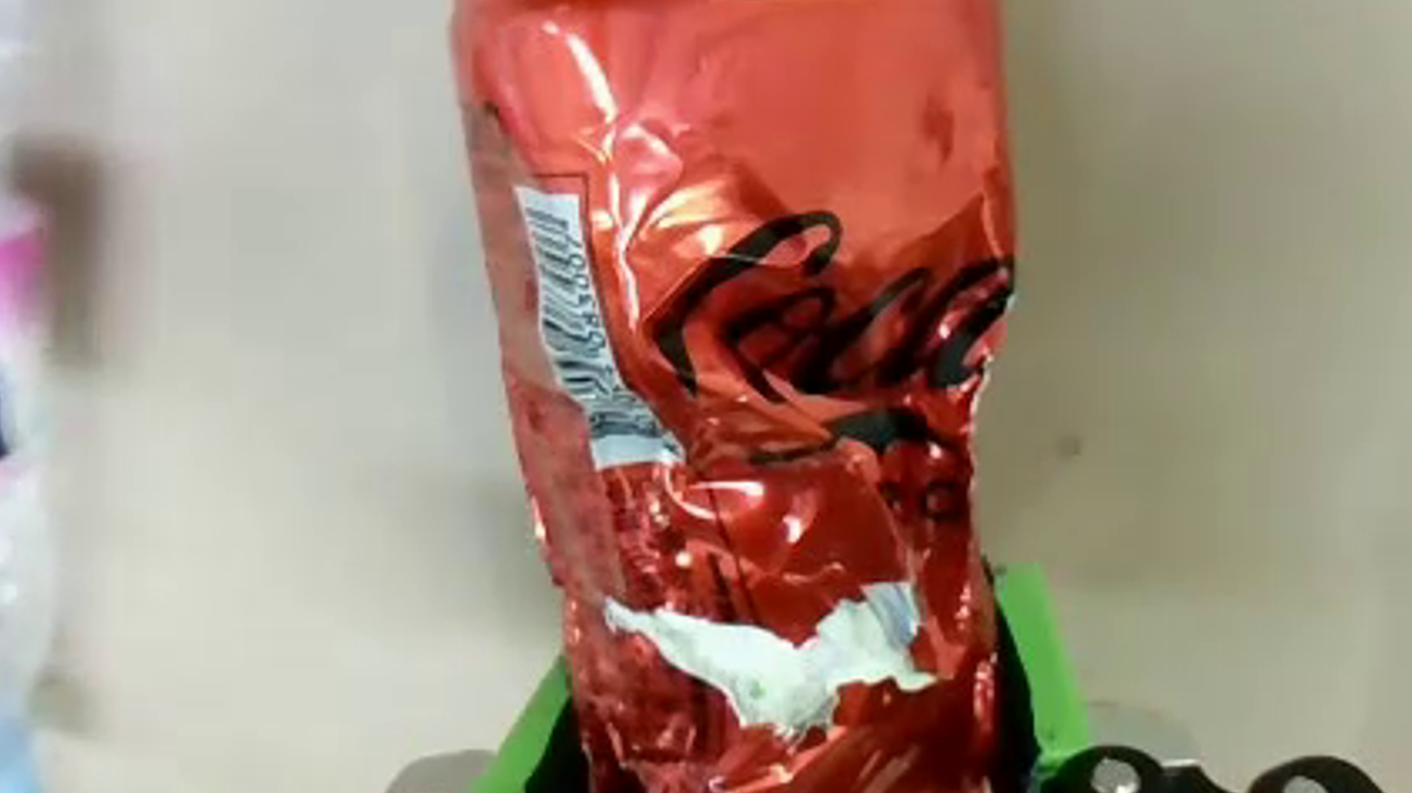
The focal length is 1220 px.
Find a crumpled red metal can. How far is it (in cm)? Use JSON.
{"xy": [761, 453], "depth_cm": 10.3}
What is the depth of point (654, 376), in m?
0.100
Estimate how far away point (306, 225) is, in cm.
16.2
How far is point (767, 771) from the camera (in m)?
0.111
